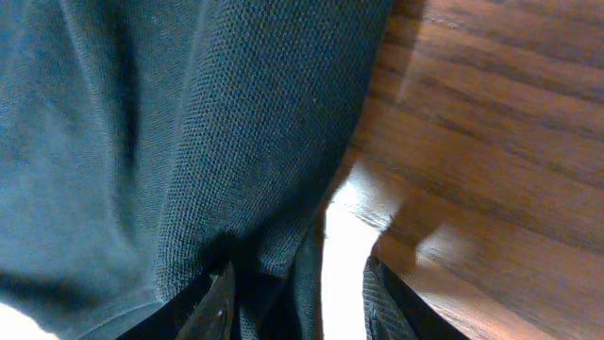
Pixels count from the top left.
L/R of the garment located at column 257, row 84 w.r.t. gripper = Left.
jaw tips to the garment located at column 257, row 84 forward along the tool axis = 0.7 centimetres.
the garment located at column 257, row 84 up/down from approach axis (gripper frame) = Up 5.8 centimetres.
